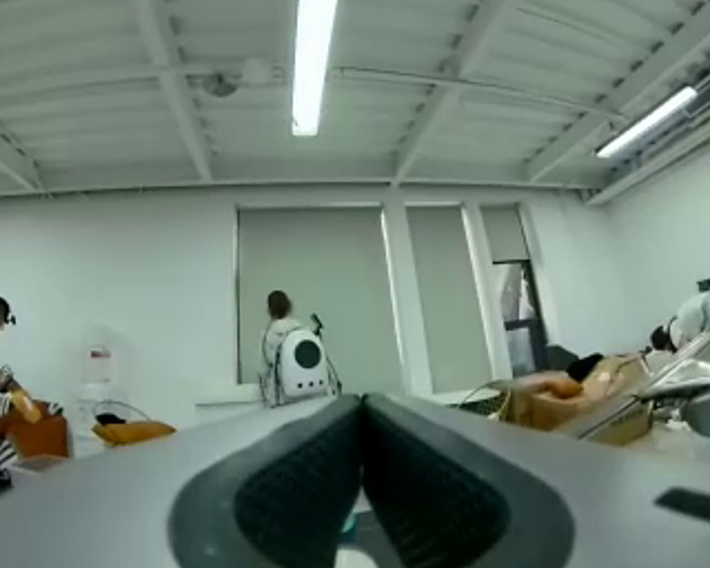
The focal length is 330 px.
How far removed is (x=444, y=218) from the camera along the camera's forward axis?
3624 millimetres

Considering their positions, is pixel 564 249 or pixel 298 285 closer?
pixel 298 285

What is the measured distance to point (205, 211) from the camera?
304.1 cm

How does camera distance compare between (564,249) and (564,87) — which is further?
(564,249)

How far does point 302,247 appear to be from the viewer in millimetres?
3270

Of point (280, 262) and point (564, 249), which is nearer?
point (280, 262)

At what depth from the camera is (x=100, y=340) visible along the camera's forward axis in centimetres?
260.2

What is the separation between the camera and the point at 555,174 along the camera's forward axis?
361.0cm

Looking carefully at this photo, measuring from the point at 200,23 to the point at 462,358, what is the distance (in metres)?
3.534

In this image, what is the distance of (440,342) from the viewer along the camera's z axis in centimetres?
333.5

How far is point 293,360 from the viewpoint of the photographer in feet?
6.830

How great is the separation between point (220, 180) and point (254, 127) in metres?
0.671

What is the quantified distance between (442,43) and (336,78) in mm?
763

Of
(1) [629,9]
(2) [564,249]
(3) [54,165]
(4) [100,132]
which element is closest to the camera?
(1) [629,9]

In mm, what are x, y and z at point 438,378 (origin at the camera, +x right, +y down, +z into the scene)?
(814, 943, 3255)

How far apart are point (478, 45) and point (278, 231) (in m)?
2.393

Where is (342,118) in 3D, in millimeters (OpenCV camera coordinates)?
(-102, -1333, 2492)

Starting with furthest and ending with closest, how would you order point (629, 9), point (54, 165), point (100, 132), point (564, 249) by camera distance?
point (564, 249), point (54, 165), point (100, 132), point (629, 9)

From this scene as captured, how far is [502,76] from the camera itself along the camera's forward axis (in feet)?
6.878

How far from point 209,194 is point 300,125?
59.59 inches

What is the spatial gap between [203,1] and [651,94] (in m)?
3.727

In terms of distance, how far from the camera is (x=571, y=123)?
2.690m

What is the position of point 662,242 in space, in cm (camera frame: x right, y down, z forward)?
(381.2, -38.3, 327.0)
